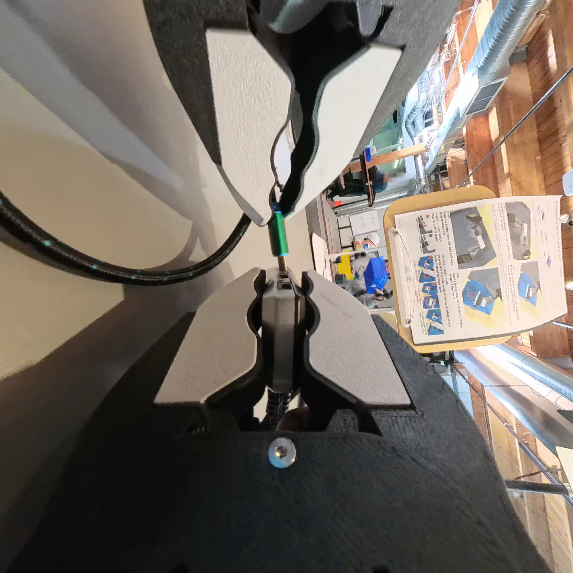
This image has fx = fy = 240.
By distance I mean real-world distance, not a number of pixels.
Pixel [63, 296] and pixel [206, 24] are 9.7 cm apart.
Pixel [104, 45] and pixel [536, 470] are 701.6 cm apart.
Pixel [564, 500] and pixel [416, 394] are 635.9 cm apart.
In this image, the depth of pixel [63, 296] is roughly 8.6 cm.
The estimated depth of pixel [206, 24] from the camera is 6.5 cm.
From the lens, pixel [567, 527] is about 362.6 cm away.
Weighing pixel [536, 470] against pixel [104, 45] for camera distance, the nearer is pixel [104, 45].
